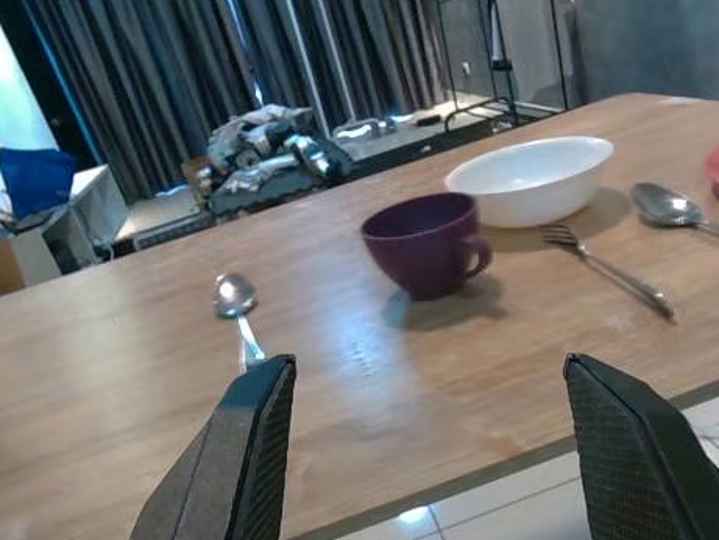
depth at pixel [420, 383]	15.0 inches
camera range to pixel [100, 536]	13.0 inches
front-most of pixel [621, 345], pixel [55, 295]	pixel [621, 345]
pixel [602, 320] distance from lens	15.1 inches
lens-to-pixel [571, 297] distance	16.6 inches
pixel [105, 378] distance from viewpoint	20.5 inches
